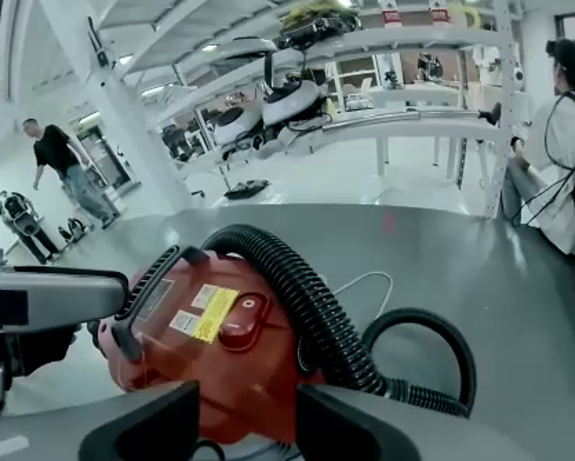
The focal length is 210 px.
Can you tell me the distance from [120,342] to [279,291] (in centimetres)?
15.6

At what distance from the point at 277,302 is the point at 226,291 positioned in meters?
0.056

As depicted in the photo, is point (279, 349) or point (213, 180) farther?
point (213, 180)

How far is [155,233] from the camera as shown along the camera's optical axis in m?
1.480

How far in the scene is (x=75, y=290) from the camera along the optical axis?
0.083m

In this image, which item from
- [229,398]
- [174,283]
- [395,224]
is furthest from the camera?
[395,224]

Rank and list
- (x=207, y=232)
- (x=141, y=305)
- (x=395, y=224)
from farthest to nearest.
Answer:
(x=207, y=232), (x=395, y=224), (x=141, y=305)

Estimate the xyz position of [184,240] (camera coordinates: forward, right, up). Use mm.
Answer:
(1227, -648, -48)

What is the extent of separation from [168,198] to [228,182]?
0.683 metres

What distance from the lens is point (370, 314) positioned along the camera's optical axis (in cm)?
58.8

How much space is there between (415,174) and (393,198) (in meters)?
0.504

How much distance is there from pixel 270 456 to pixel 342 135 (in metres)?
1.064

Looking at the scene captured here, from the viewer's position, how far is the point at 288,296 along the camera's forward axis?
17.6cm

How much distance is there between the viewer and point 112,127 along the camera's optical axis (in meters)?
1.199

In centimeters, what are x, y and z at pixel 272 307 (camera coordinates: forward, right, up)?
(17.6, -1.2, -6.7)

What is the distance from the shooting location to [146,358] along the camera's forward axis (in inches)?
5.53

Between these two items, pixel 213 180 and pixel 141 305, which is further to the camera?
pixel 213 180

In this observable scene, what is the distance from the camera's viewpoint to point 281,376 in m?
0.139

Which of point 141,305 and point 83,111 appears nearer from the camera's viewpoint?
point 141,305

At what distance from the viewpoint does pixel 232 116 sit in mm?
1197

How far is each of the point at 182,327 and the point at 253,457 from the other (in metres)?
0.157

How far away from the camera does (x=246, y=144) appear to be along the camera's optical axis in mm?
1174

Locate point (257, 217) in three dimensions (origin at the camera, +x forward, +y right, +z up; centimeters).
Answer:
(121.4, -17.2, 7.8)
